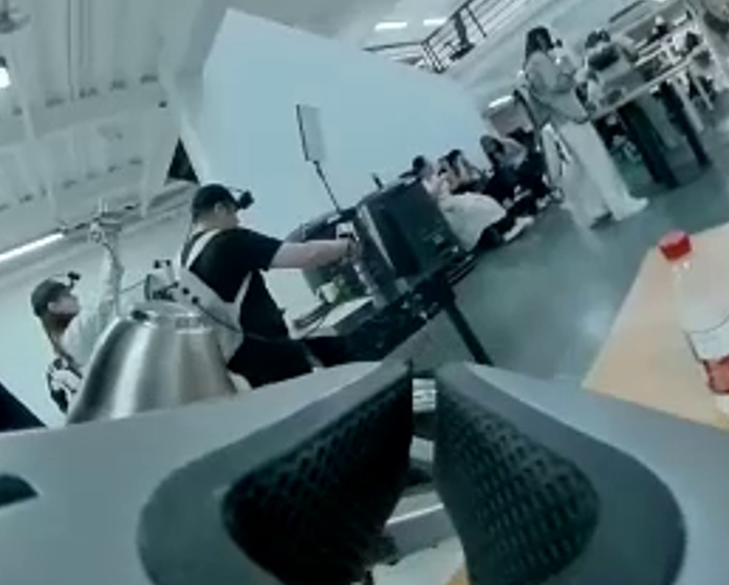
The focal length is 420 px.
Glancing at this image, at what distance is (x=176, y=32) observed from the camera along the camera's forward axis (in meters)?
2.38

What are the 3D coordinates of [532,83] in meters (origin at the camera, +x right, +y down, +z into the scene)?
(1.122, -1.365, 2.458)

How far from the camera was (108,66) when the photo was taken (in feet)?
8.45

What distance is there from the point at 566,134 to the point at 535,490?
2.95 meters

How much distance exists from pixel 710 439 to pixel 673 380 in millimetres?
582

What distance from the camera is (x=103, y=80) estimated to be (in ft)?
8.89

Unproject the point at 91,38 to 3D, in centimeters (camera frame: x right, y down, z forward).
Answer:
(-180.2, -147.1, 219.4)

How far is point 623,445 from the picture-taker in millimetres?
71

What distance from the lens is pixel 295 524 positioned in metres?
0.08

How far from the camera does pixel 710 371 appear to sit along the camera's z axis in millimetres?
383

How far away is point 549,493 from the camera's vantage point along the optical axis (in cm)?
7.4

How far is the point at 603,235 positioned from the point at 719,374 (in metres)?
2.58

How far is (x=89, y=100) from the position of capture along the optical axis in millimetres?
2824

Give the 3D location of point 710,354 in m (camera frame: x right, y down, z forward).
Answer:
(0.352, 0.087, 0.373)

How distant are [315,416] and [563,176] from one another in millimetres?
3178

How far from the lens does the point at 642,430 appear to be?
0.07 meters

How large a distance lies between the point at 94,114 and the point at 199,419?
3705mm

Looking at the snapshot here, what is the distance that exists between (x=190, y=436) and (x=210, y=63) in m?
3.58
